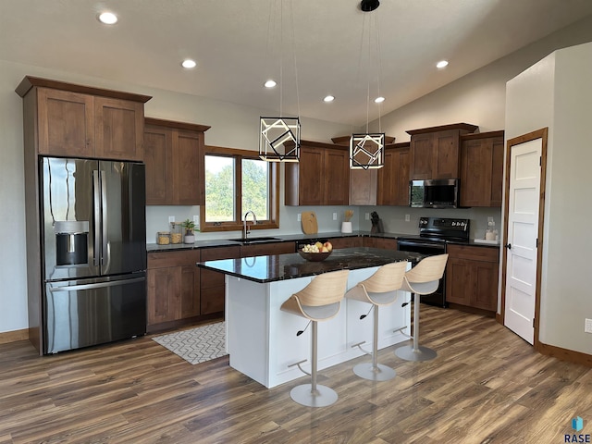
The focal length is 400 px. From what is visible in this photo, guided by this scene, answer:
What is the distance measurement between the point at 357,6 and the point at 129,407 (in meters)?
4.01

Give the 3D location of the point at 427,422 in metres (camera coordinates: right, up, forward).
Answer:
(0.88, -1.33, 2.69)

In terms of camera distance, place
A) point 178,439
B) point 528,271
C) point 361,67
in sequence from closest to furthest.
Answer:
point 178,439, point 528,271, point 361,67

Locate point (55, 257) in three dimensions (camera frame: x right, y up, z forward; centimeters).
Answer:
(-224, -33, 376)

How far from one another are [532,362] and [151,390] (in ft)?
11.0

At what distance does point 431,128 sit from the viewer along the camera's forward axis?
583cm

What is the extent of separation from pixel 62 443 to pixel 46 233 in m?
1.98

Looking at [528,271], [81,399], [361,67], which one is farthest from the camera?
[361,67]

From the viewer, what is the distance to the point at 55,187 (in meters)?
3.72

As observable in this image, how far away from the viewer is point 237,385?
322 cm

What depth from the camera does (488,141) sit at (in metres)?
5.45

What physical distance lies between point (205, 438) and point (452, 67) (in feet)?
17.9

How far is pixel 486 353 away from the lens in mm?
3943

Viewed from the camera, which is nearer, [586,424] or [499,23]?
[586,424]

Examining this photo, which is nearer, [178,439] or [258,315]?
[178,439]

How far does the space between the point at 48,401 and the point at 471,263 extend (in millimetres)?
4850

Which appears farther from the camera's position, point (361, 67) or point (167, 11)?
point (361, 67)

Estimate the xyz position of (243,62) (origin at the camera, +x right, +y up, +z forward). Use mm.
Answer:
(-600, 1833, 4648)

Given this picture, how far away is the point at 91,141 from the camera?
3.92 meters

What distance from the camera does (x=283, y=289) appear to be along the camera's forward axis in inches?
126

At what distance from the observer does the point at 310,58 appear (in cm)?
482

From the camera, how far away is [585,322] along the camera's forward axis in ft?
12.2

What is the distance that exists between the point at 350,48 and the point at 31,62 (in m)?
3.38
